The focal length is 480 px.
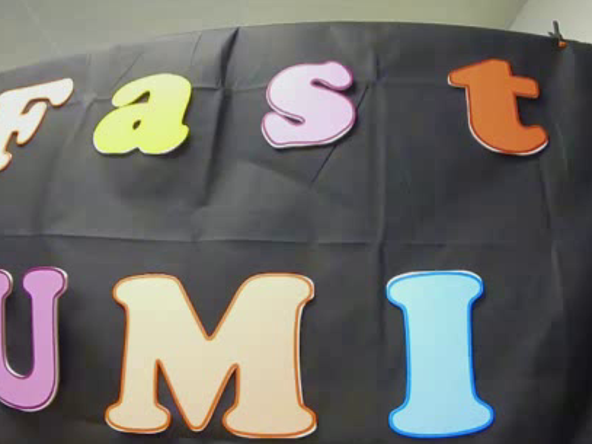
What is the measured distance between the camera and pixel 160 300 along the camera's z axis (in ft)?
2.665

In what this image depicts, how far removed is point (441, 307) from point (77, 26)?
2918 millimetres

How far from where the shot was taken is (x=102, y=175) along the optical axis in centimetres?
95.8

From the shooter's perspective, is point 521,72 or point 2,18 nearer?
point 521,72

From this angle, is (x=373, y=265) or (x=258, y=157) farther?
(x=258, y=157)

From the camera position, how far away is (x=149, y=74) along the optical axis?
1.088 metres

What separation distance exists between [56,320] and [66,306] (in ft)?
0.128

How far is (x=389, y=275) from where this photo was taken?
0.803 m

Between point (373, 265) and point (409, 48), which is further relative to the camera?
point (409, 48)

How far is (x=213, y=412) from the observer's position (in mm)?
727

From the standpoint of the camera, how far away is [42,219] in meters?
0.919

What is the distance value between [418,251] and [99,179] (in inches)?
26.83

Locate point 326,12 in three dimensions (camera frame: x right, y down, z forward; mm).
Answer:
(142, -1387, 2454)

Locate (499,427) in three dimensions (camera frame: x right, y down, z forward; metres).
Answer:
(0.338, 0.377, 0.649)

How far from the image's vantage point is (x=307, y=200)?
0.887 m

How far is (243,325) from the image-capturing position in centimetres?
78.6

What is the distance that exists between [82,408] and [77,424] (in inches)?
1.49

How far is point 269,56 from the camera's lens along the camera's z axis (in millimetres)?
1061

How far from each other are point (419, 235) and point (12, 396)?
2.899 ft

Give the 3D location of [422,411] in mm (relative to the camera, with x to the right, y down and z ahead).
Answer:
(206, 348, 685)

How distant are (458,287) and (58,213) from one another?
826 millimetres

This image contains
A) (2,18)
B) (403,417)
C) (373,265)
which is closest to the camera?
(403,417)

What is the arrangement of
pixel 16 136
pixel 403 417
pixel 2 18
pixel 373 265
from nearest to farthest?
pixel 403 417 < pixel 373 265 < pixel 16 136 < pixel 2 18
